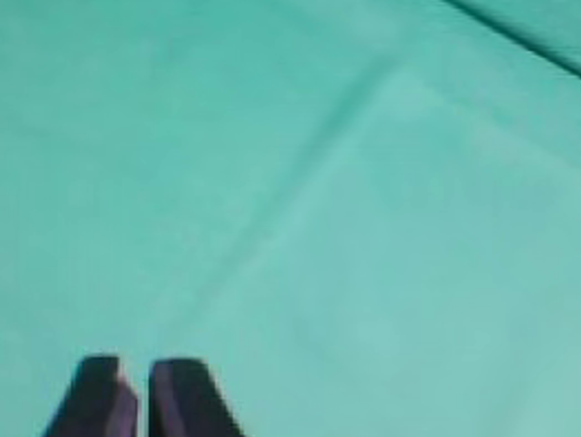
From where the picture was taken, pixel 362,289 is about 54.9 centimetres away.
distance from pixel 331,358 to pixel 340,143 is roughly 11.7 centimetres
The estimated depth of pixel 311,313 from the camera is 54.1 centimetres.
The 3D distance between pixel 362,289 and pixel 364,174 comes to 6.3 centimetres.
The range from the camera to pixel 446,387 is 53.2 centimetres.
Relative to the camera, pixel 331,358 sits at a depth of 53.3 centimetres.
